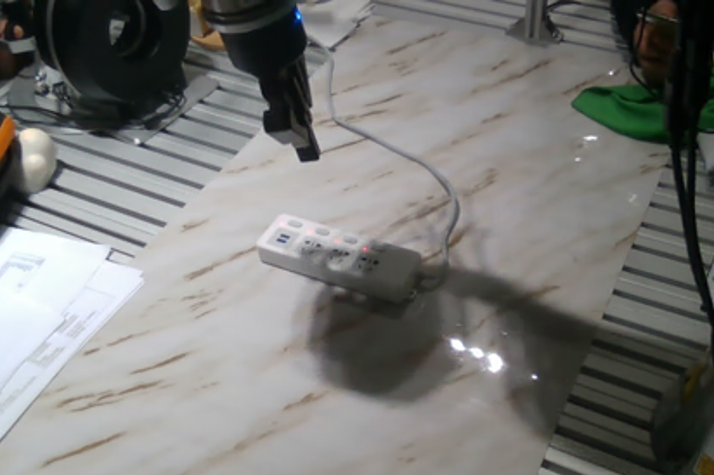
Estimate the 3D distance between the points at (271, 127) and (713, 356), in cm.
45.7
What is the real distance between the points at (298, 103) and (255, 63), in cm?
6.6
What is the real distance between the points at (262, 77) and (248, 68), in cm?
1.4
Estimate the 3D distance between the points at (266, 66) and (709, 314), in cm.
46.6
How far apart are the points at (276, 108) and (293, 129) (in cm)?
2.7
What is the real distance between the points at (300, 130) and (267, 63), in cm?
7.8
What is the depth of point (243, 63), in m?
0.729
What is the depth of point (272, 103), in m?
0.746
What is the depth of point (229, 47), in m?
0.724
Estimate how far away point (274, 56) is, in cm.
72.2
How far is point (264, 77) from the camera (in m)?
0.735
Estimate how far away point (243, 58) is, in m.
0.724
